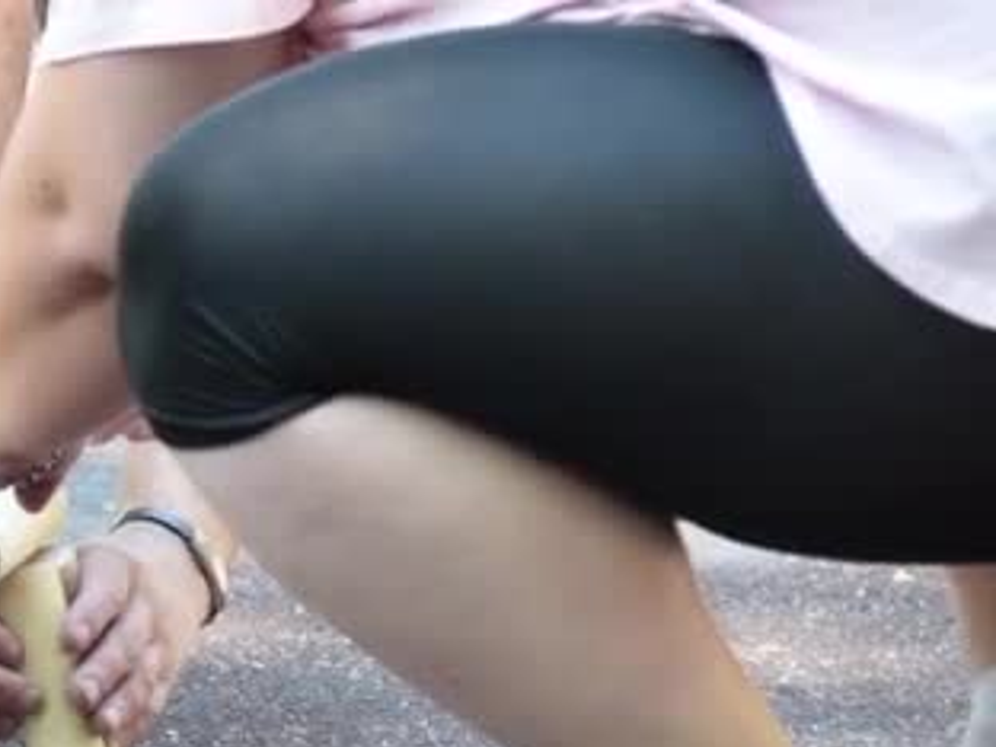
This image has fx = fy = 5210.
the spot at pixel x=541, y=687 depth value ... 2.28 m
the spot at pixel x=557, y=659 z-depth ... 2.27 m
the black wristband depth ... 2.73 m
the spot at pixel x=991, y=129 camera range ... 2.19 m
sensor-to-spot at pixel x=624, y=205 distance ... 2.21 m
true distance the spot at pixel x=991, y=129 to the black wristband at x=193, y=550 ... 0.65 m
